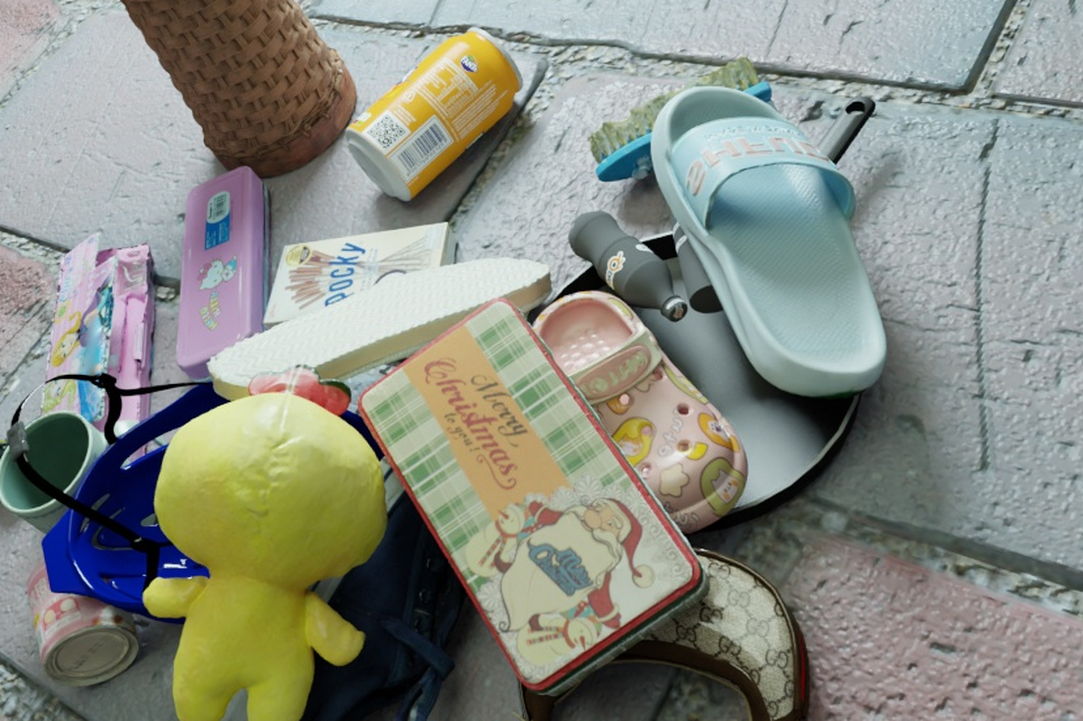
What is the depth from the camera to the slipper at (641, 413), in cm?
73.0
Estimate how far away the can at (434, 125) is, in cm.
99.6
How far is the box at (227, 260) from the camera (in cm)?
102.4
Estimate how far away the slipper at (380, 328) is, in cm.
81.3
